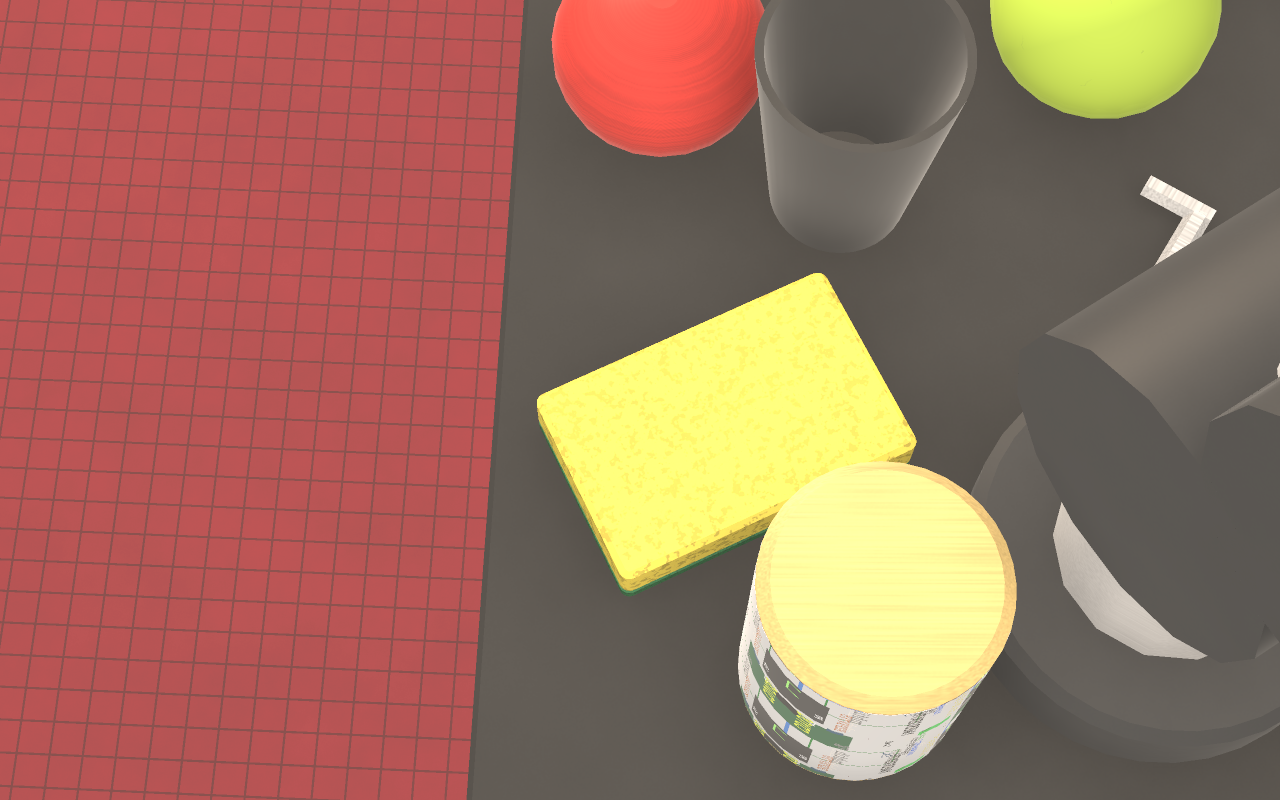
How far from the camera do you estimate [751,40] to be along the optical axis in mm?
719

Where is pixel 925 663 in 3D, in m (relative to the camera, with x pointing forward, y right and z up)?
(0.589, 0.079, -0.073)

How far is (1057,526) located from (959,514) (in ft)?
0.269

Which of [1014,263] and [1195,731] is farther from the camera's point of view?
[1014,263]

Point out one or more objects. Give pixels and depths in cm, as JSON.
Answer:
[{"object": "cup", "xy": [857, 99], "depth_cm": 74.6}]

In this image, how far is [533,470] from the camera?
72.4 centimetres

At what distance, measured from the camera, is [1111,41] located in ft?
2.336

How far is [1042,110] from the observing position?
2.535ft

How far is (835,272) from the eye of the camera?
0.750 m

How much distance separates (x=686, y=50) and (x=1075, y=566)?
21.1 centimetres

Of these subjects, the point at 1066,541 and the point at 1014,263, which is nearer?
the point at 1066,541

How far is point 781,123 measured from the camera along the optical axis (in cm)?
66.7

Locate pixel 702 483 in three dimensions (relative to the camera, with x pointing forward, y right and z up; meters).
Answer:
(0.697, 0.020, -0.027)

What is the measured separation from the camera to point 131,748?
4.342ft

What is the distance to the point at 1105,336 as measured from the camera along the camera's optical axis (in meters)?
0.517

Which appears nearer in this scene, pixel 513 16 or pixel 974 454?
pixel 974 454

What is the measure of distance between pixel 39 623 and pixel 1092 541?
36.41 inches

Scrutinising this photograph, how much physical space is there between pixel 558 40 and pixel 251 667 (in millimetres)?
714
